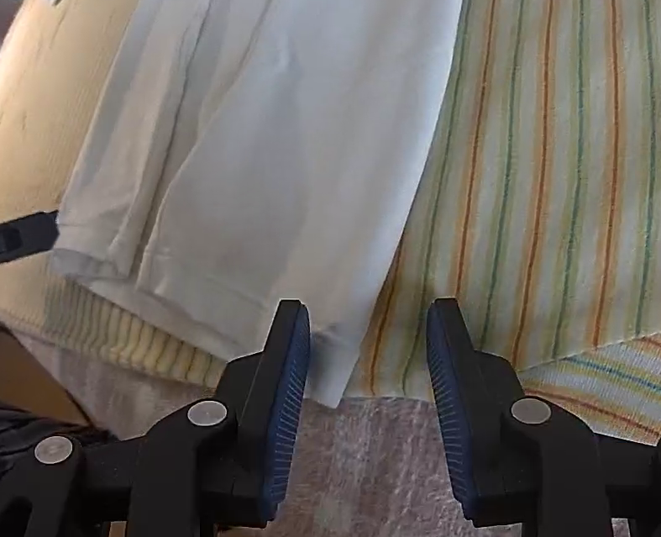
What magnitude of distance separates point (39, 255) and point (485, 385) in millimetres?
290

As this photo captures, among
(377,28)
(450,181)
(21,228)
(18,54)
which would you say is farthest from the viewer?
(18,54)

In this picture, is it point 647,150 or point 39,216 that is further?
point 39,216

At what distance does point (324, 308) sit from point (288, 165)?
0.05 meters

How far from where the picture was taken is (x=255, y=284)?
159mm

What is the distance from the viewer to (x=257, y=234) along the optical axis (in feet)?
0.54

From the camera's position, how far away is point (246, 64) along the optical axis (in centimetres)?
18.9

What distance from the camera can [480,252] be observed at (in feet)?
0.40

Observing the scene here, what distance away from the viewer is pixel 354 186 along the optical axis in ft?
0.47

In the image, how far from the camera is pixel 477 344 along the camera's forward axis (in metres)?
0.12

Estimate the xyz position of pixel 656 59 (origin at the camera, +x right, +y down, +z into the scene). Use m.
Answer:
(0.079, -0.048, 0.099)

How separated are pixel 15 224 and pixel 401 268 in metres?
0.19

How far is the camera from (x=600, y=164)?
0.11 m

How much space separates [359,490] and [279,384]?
0.194 feet

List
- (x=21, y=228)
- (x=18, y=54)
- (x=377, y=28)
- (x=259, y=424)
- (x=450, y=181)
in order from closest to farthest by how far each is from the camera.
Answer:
(x=259, y=424) → (x=450, y=181) → (x=377, y=28) → (x=21, y=228) → (x=18, y=54)

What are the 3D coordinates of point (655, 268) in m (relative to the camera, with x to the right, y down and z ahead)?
(0.070, 0.003, 0.096)

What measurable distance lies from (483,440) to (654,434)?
47 mm

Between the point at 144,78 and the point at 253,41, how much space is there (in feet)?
0.27

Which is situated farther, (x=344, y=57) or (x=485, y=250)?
(x=344, y=57)

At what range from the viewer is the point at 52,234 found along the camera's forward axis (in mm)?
224

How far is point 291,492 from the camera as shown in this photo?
0.15m

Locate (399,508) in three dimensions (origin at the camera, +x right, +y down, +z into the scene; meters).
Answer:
(0.017, 0.065, 0.127)

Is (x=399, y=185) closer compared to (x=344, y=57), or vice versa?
(x=399, y=185)
